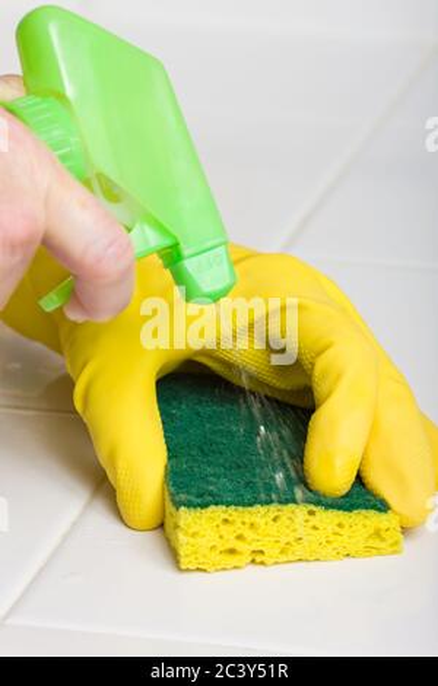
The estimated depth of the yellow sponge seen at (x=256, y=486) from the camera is 747 millimetres.
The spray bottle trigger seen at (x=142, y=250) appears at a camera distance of 740 millimetres.
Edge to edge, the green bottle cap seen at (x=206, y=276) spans 19 millimetres.
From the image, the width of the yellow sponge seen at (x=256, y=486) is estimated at 61 millimetres.
